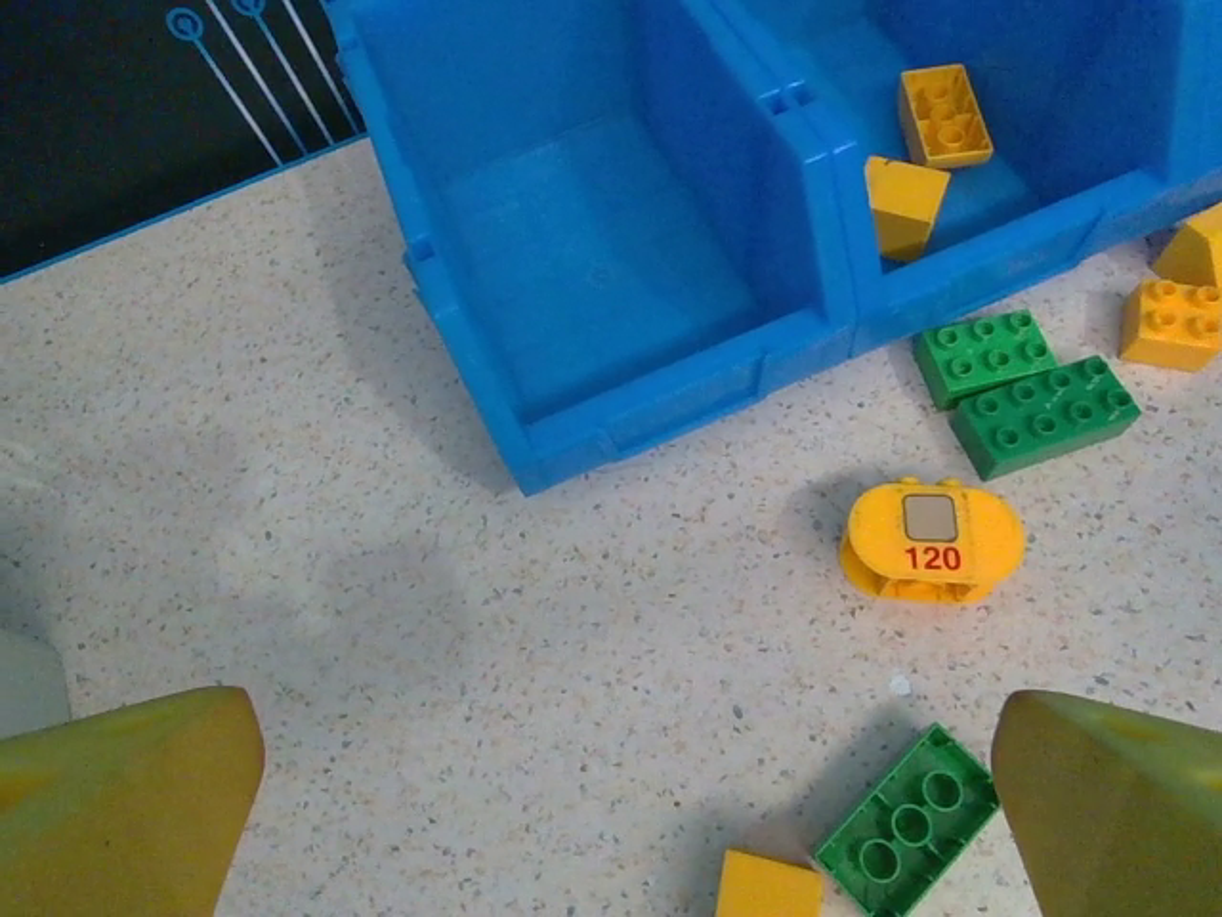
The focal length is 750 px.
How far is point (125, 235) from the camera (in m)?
0.467
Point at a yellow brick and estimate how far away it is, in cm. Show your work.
Location: (1173, 319)
Edge pixels: (1167, 368), (1179, 284)
Span in the image = √((1179 − 1167)² + (368 − 284)²) = 85 px
Actual span ≈ 3.6 cm
Distance = focal length × actual span ÷ span in the image = 750 × 3.6 ÷ 85 = 31.8 cm
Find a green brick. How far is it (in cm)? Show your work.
Location: (1037, 419)
Edge pixels: (963, 443), (1123, 390)
Span in the image = √((1123 − 963)² + (443 − 390)²) = 169 px
Actual span ≈ 6.6 cm
Distance = focal length × actual span ÷ span in the image = 750 × 6.6 ÷ 169 = 29.3 cm
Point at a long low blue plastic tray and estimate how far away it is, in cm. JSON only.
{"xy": [625, 180], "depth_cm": 41.7}
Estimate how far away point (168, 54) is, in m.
0.417
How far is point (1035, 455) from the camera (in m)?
0.307
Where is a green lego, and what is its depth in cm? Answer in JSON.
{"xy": [936, 801], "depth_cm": 25.4}
